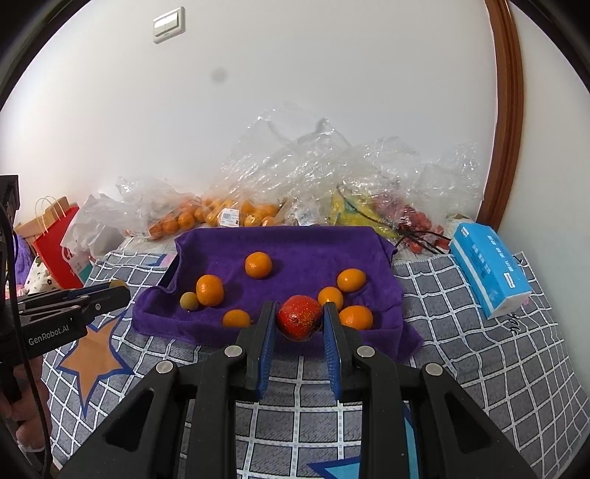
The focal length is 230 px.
If only the left half of the picture were kept, would the small brown-green fruit @ (189,300) be cropped out? Format: JSON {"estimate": "no"}
Once the image is turned upside down by a half-turn rotation, is the blue tissue pack on the left or right of the red fruit @ (299,321)? Format: JSON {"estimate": "left"}
Suppose someone at the camera is told the small brown-green fruit @ (189,300) is leftward of the blue tissue pack. Were they told the truth? Format: JSON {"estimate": "yes"}
If someone denied that the blue tissue pack is farther from the camera than the red fruit @ (299,321), would they be wrong or right? Format: JSON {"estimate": "wrong"}
